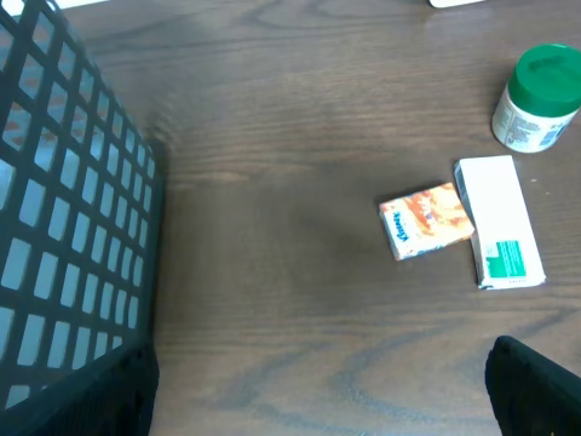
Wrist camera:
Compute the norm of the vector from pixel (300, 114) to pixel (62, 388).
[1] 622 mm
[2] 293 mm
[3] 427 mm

[3]

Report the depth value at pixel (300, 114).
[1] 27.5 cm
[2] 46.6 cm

[2]

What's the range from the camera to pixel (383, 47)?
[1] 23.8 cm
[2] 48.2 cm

[2]

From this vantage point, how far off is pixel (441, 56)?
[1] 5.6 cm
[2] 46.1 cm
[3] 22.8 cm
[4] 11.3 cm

[2]

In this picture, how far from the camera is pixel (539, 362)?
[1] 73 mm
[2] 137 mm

[1]

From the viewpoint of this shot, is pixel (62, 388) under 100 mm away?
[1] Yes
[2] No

[1]

